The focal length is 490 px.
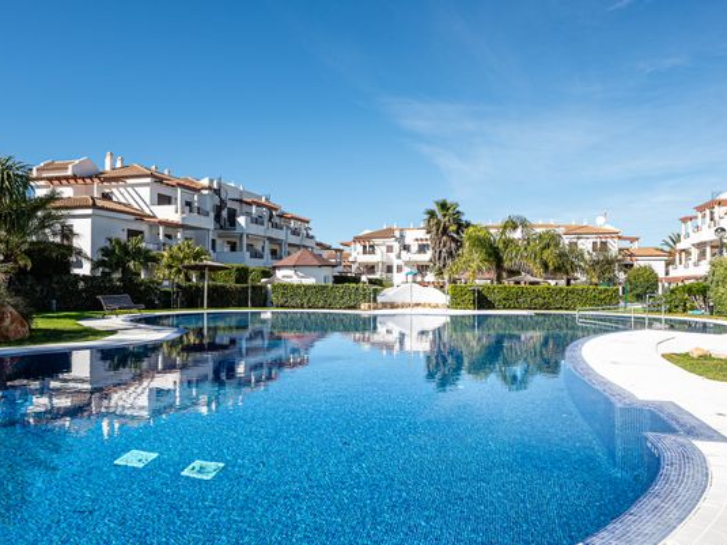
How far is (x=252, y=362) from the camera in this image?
1415 centimetres

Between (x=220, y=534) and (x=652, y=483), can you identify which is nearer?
(x=220, y=534)

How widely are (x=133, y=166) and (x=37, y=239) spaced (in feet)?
57.8

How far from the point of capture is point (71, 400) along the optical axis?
9.22 meters

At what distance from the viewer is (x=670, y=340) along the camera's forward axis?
18.9 metres

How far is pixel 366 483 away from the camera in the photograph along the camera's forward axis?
19.7ft

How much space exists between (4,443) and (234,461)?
11.4ft

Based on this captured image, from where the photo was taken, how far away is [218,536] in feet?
15.3

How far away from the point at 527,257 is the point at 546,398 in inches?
1295

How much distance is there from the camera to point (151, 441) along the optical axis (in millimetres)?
7157

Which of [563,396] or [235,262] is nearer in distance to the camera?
[563,396]

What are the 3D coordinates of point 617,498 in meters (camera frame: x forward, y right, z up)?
(5.63, 2.86, -2.54)

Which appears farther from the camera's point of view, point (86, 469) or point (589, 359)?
point (589, 359)

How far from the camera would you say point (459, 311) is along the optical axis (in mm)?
34484

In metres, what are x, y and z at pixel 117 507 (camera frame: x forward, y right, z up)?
(5.20, -2.64, -2.52)

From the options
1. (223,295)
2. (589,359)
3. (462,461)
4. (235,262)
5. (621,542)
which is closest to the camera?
(621,542)

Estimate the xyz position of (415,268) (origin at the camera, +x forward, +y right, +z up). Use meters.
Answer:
(67.39, 7.01, 0.57)

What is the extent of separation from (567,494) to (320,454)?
3.20 meters

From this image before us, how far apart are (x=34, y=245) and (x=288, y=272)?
19002 mm

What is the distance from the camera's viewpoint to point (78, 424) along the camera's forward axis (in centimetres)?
779

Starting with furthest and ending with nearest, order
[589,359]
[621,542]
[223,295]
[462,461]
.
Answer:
[223,295]
[589,359]
[462,461]
[621,542]

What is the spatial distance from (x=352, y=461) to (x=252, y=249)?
44.9 meters

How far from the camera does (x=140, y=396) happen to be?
9628 mm
